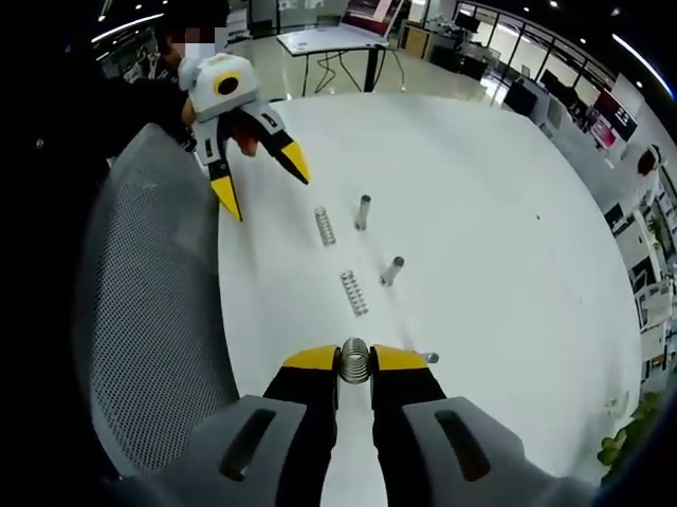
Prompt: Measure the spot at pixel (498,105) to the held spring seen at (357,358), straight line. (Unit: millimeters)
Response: Roughly 4703mm in a straight line.

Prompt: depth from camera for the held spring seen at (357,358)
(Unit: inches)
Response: It's 4.4in away.

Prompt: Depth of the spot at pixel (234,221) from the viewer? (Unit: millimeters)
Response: Somewhere near 295mm.

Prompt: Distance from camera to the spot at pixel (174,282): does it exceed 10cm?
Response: yes

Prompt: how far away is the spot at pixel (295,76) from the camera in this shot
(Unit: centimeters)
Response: The spot at pixel (295,76) sits about 193.8cm away.

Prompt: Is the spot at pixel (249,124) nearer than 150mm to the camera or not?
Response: no

